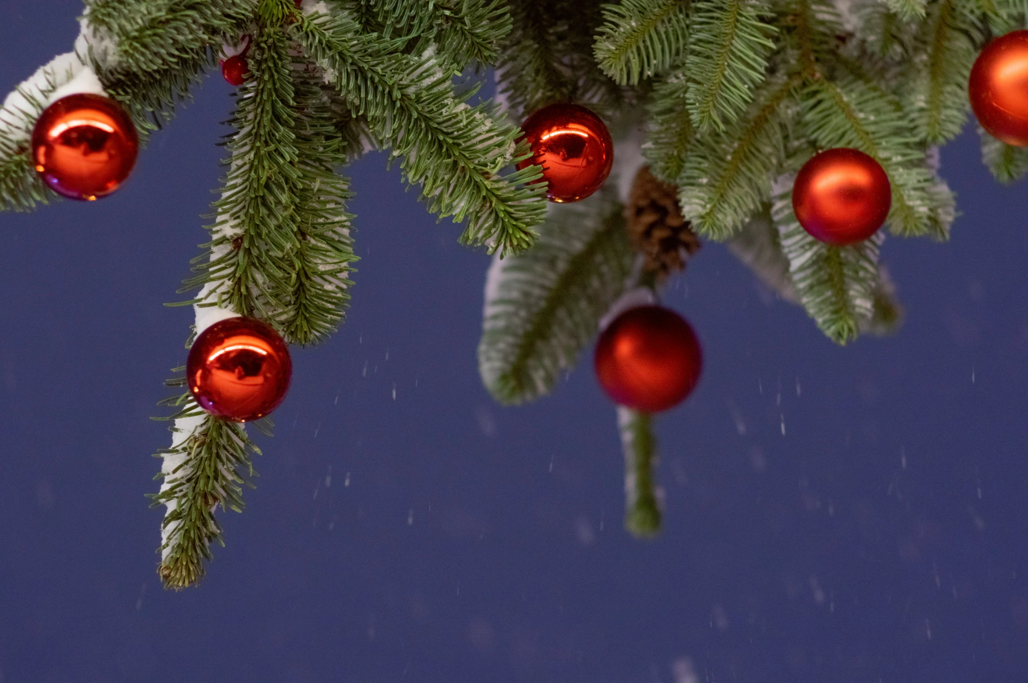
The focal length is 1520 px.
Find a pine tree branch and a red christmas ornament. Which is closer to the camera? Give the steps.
Pine tree branch: pixel (258, 193), depth ≈ 60.4 cm
Red christmas ornament: pixel (649, 358), depth ≈ 86.0 cm
Comparison: 60.4 < 86.0
Answer: pine tree branch
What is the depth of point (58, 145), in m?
0.570
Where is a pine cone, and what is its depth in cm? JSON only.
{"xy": [658, 225], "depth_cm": 80.1}
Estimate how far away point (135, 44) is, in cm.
57.5
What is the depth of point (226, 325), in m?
0.592
